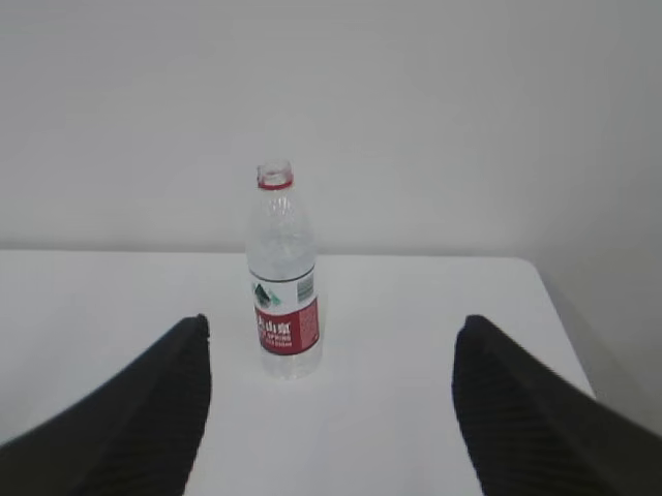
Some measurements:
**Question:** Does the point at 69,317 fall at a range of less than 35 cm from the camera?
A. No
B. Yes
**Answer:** A

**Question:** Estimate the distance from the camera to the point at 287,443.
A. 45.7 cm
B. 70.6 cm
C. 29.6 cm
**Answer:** A

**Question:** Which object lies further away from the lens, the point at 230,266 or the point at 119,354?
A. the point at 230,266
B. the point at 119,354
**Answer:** A

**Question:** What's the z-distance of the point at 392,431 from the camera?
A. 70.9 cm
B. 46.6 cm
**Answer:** B

